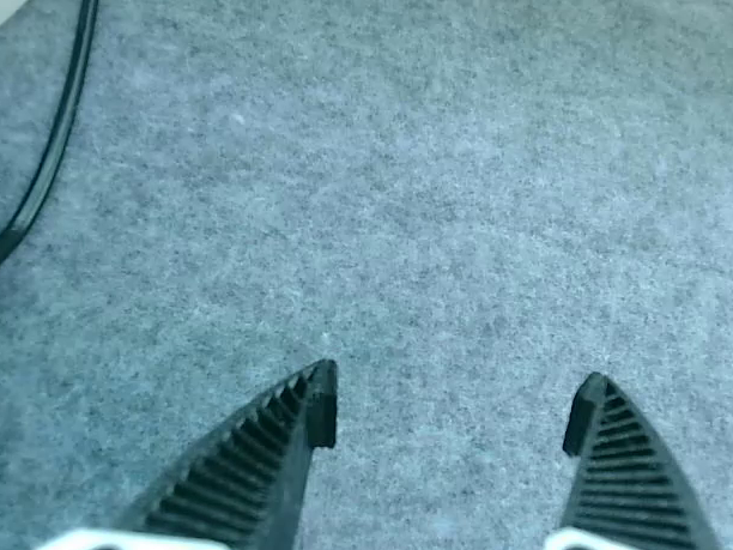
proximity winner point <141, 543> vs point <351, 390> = point <141, 543>
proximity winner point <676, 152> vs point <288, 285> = point <288, 285>
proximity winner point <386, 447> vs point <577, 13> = point <386, 447>
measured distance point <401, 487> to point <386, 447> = 0.5 in
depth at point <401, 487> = 6.1 in
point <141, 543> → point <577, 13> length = 10.7 in
